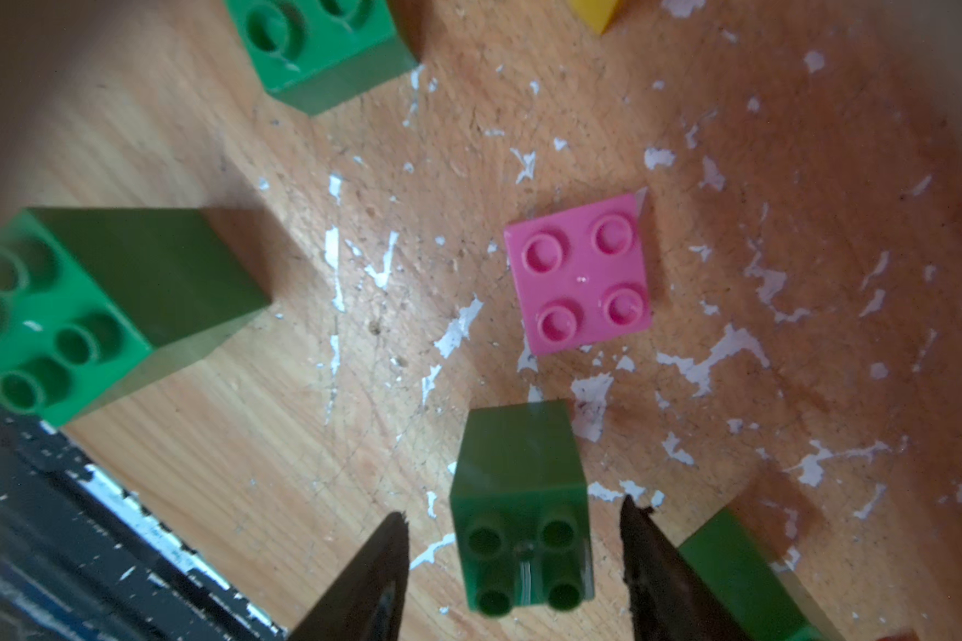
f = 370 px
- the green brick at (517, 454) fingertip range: 20 mm.
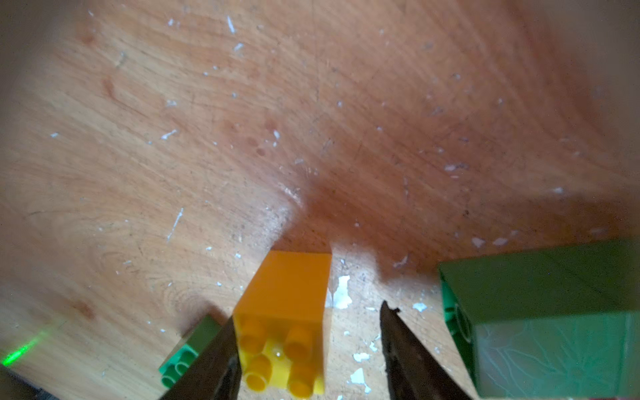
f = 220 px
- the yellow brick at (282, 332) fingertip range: 24 mm.
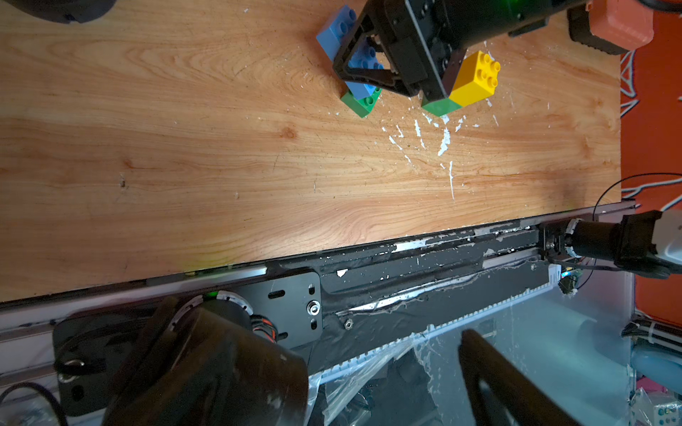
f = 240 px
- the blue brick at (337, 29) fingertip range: 231 mm.
